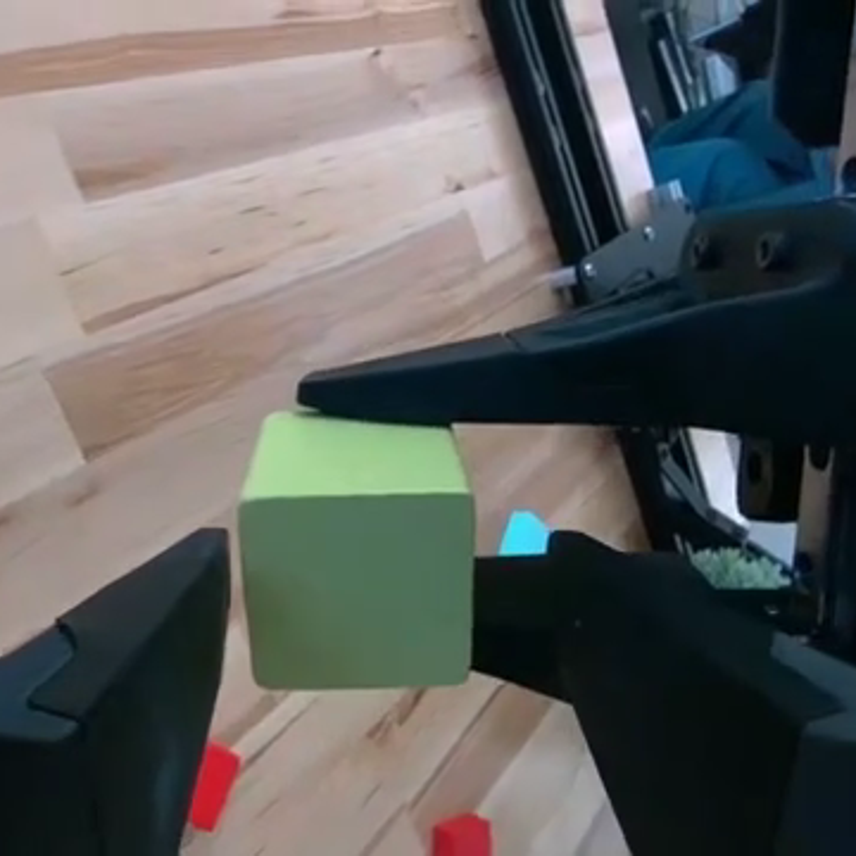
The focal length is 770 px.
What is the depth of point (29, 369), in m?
0.274
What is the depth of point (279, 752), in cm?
33.0
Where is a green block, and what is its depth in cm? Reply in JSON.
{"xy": [355, 526], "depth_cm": 10.7}
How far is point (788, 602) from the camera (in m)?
0.148
